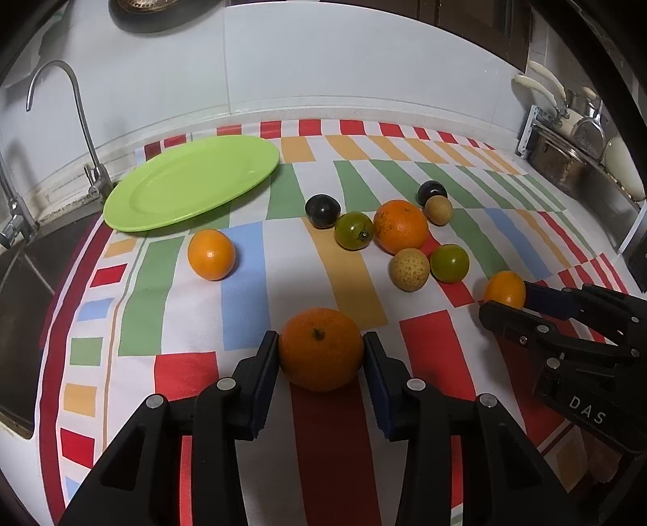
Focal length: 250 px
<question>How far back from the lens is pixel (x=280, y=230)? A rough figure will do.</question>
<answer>0.19 m.</answer>
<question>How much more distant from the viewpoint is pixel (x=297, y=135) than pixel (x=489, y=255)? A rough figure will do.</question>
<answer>0.17 m.</answer>
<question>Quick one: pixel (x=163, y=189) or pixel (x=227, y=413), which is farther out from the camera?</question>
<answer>Pixel (x=163, y=189).</answer>
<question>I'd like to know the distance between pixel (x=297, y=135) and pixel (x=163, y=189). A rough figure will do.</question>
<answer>0.22 m.</answer>
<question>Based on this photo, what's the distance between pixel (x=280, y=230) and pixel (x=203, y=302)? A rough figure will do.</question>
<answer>0.08 m.</answer>
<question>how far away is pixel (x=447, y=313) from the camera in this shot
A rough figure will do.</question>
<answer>0.15 m.</answer>
